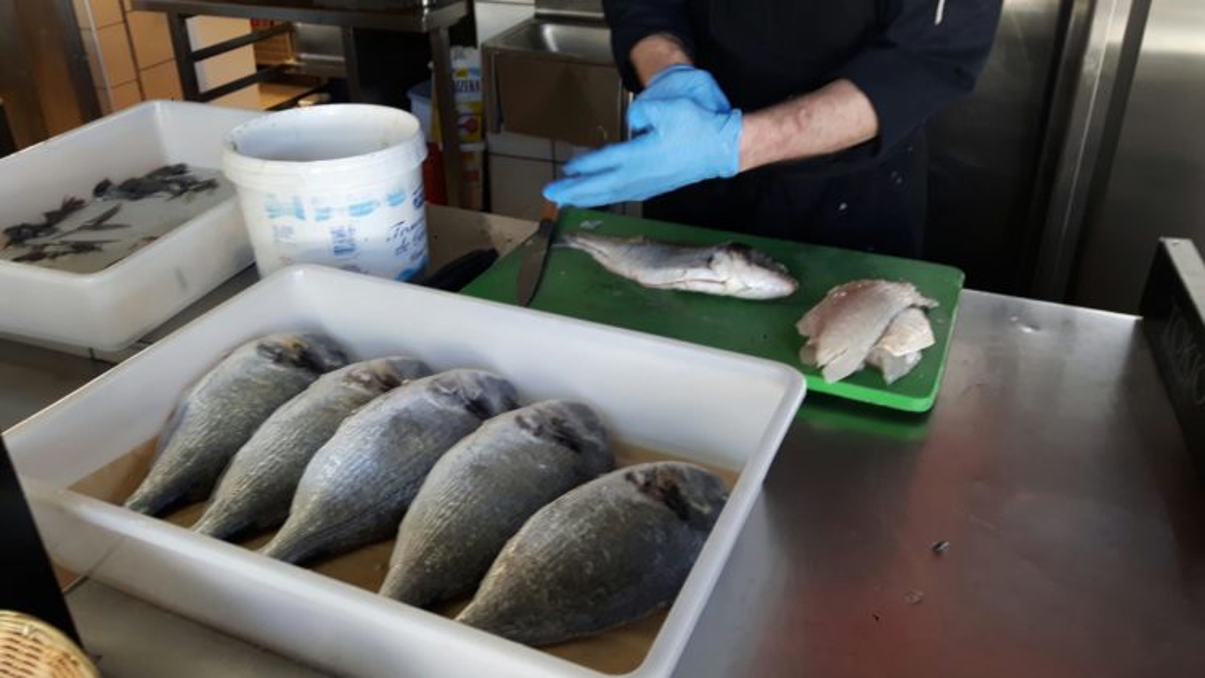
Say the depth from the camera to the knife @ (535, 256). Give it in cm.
Depth: 190 cm.
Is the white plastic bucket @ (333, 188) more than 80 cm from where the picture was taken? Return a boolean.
true
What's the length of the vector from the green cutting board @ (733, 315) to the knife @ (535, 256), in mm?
Close to 271 mm.
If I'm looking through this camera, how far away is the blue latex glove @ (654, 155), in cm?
178 cm.
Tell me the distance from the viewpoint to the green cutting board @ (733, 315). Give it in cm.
Maybe 179 cm.
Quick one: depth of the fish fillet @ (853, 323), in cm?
Maybe 168 cm.
